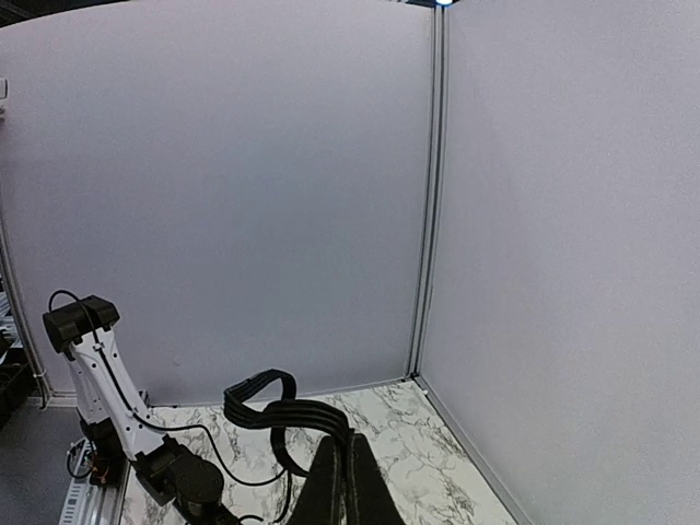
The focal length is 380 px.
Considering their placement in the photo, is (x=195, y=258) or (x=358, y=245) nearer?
(x=195, y=258)

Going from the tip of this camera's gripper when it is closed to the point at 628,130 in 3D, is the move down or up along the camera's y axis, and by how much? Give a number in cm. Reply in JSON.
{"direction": "up", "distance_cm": 21.4}

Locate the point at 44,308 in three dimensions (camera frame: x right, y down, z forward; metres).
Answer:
(-0.714, 0.119, 0.708)

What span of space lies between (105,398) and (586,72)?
30.87 inches

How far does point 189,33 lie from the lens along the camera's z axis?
0.627 m

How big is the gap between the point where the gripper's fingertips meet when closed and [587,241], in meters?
0.501

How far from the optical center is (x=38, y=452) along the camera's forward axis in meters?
0.579

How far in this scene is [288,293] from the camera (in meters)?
0.869

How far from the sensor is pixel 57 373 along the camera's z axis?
2.499 feet

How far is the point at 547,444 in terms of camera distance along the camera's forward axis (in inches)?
20.28

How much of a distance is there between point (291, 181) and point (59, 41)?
616mm

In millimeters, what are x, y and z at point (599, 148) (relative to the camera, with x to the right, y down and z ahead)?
(349, -150, 411)

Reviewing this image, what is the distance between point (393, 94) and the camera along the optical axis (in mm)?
784

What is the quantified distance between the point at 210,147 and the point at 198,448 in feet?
2.082

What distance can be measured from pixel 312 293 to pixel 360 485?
82.2 cm

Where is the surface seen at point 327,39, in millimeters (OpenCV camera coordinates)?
(-28, -464, 707)

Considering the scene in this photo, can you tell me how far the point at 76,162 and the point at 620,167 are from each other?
0.956 meters

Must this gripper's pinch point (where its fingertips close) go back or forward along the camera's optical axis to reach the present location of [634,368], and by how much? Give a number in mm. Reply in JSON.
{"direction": "forward", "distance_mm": 273}

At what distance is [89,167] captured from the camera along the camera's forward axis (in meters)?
0.655

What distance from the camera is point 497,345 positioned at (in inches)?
26.42

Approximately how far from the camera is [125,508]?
51.6cm

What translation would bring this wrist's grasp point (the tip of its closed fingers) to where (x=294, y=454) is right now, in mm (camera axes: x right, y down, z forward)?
(-97, 354, 618)

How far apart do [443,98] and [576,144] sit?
41.7cm

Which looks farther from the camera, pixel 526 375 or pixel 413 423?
pixel 413 423

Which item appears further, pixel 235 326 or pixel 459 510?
pixel 235 326
